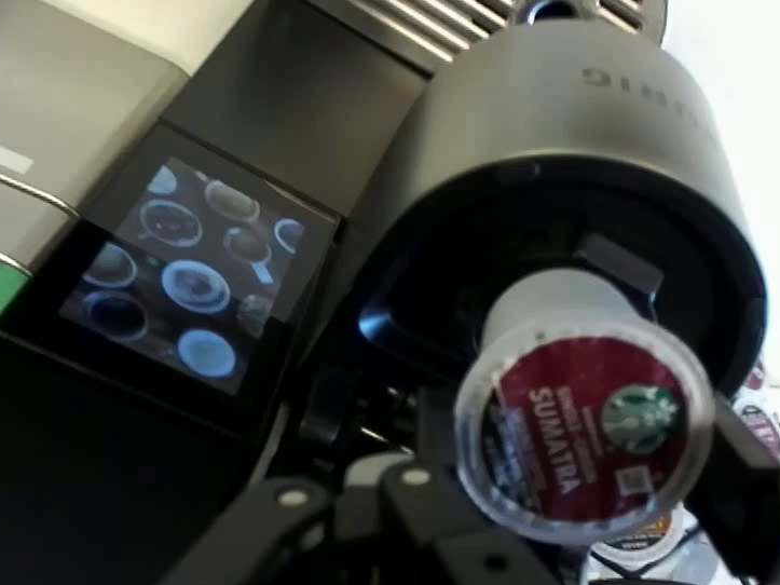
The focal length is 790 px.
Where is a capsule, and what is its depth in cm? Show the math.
Position in the image: (587, 431)
Opposite edges: (469, 368), (703, 467)
Span in the image = √((703 - 469)² + (467 - 368)²) = 254 px
Real span ≈ 4.7 cm
Distance = focal length · real span / span in the image = 790 · 4.7 / 254 = 14.6 cm
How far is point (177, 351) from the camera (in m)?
0.242
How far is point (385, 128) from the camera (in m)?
0.392
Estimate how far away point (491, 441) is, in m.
0.147
